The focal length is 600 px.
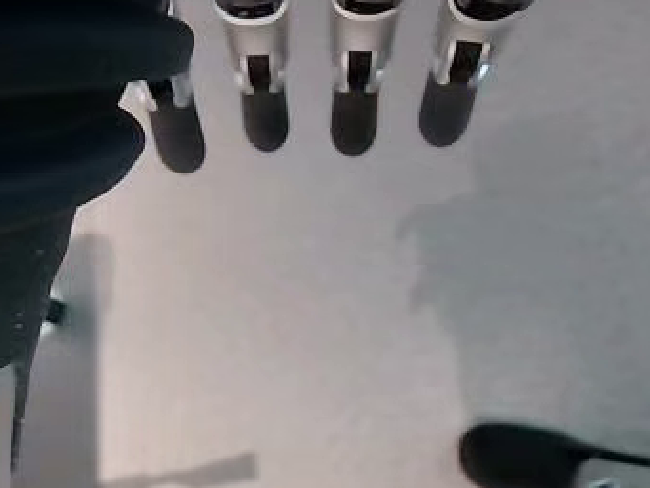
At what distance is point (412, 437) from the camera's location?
61.9 centimetres

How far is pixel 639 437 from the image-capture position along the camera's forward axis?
1.893 feet

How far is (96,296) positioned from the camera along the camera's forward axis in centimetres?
76.0

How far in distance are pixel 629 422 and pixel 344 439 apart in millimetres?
273

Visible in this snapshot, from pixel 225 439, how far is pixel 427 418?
22.6cm

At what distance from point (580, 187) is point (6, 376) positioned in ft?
2.110

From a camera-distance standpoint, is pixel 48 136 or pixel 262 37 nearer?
pixel 48 136

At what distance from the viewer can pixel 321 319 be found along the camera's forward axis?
680 mm

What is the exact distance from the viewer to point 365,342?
659 mm

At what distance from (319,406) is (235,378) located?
10.6cm

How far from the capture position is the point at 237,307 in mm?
711

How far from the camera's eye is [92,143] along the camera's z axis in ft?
0.241

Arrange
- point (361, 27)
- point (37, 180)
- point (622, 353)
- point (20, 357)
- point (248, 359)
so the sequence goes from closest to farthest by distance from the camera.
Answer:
point (37, 180) < point (20, 357) < point (361, 27) < point (622, 353) < point (248, 359)

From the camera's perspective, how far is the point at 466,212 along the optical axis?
0.671m

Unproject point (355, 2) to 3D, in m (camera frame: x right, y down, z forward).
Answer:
(0.007, -0.056, 0.144)

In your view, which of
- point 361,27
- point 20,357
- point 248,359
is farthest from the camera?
point 248,359

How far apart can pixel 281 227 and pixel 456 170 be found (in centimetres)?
21.2

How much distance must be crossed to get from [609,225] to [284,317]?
354 millimetres

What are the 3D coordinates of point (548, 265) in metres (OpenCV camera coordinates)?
(0.227, 0.023, 0.635)

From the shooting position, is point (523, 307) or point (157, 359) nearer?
point (523, 307)

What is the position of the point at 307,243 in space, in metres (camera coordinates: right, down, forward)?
(-0.021, -0.001, 0.711)

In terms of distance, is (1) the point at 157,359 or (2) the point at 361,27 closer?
(2) the point at 361,27

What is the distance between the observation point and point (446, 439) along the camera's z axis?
2.002 feet
